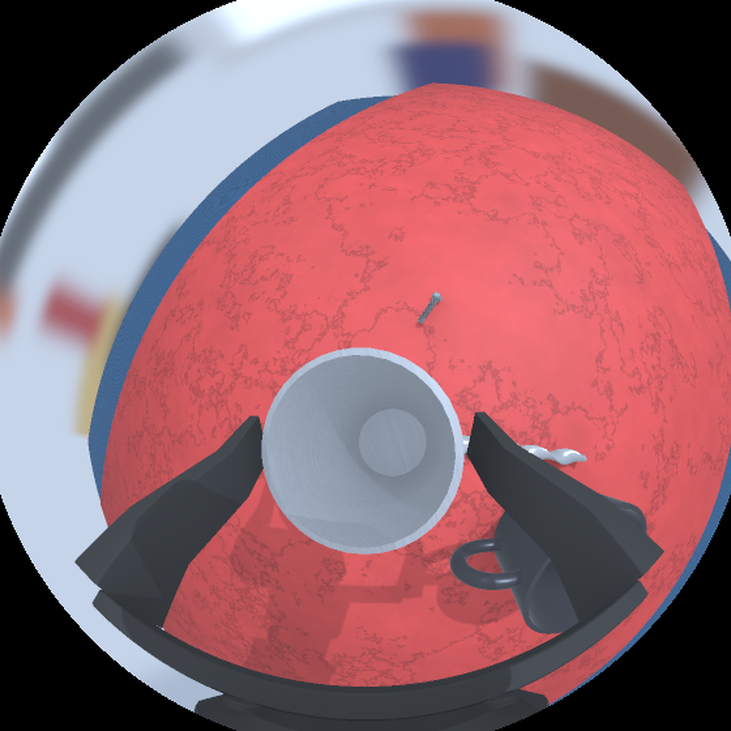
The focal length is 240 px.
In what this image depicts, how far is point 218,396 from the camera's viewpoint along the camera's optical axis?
23.1 centimetres

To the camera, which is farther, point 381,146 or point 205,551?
point 381,146

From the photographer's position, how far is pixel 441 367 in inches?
6.92

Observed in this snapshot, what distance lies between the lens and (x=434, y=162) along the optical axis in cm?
24.6

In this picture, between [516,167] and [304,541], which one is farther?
[516,167]

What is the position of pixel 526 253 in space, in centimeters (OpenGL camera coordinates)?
(15.5, 10.7, -17.8)

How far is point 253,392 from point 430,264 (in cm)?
20.6

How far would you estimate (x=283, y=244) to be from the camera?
0.873 feet

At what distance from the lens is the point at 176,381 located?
26.3cm

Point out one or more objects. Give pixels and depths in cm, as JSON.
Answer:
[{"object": "bolt", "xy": [430, 307], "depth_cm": 18.5}, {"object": "cup", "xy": [362, 451], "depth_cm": 17.2}]

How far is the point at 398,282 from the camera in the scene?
20.5 centimetres

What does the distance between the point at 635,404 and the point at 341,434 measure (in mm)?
257

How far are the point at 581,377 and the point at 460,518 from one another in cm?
14.7

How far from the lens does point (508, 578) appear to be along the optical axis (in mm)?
69

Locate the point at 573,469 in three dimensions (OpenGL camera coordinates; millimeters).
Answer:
(160, -80, -124)

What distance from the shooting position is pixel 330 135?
1.186ft

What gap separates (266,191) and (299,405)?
435 millimetres

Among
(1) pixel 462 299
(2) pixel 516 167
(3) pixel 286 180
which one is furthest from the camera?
(3) pixel 286 180
